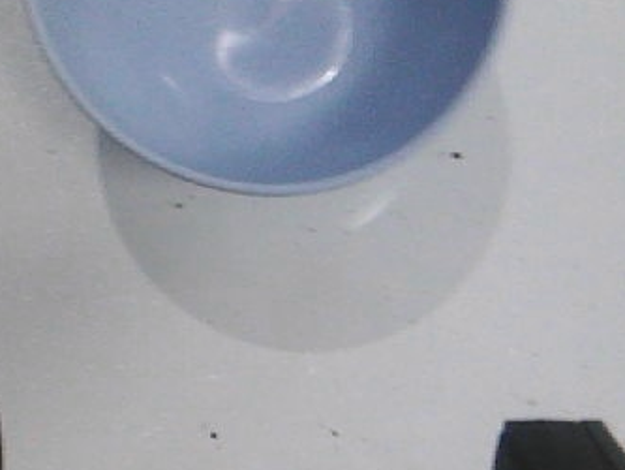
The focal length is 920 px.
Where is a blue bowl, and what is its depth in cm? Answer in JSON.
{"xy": [267, 19], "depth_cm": 30.8}
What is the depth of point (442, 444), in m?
0.292
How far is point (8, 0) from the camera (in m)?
0.312
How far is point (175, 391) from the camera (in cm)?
29.5
